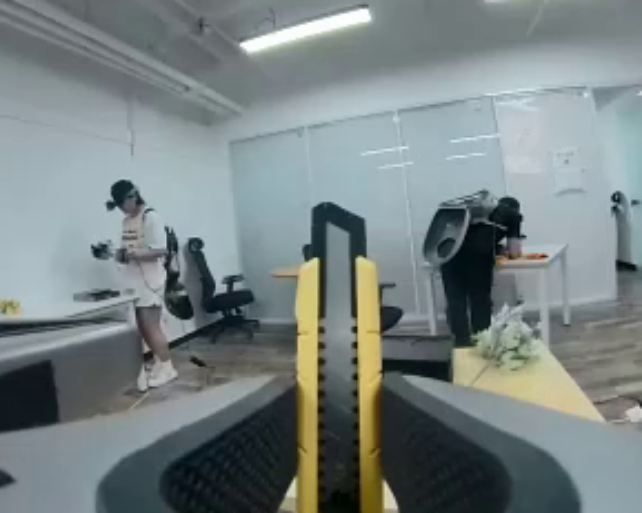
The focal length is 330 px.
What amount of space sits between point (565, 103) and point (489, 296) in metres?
2.512

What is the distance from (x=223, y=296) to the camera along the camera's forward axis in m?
3.868

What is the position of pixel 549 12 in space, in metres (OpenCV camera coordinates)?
(2.636, -2.761, 2.766)

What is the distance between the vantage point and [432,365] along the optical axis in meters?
0.756

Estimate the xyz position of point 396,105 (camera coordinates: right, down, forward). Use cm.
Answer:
(85.4, -170.6, 350.1)

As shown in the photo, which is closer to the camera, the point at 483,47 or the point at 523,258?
the point at 523,258

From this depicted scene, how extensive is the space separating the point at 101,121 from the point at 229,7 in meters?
1.721

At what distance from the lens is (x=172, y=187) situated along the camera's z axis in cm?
355.8

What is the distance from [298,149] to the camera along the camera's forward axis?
3.931m

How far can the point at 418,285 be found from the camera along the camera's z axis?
361.2cm

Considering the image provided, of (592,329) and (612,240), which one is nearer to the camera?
(592,329)

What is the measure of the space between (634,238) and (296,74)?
5043mm

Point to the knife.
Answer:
[336, 451]

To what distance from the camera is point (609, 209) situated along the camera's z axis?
288.8cm

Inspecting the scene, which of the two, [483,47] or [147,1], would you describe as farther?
[483,47]

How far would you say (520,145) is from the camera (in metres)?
3.115

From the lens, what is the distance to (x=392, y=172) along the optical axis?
3588 millimetres

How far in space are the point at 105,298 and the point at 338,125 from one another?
117.19 inches
